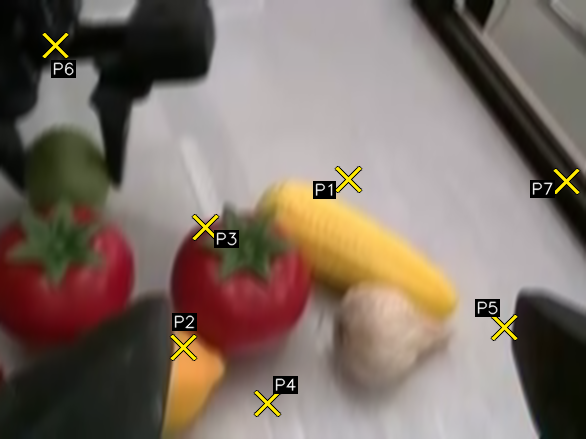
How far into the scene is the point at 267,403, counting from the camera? 326 mm
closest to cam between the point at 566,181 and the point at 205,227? the point at 205,227
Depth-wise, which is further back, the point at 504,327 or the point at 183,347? the point at 504,327
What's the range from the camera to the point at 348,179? 433 mm
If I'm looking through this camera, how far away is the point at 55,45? 284 mm
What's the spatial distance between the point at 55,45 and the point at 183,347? 146 mm
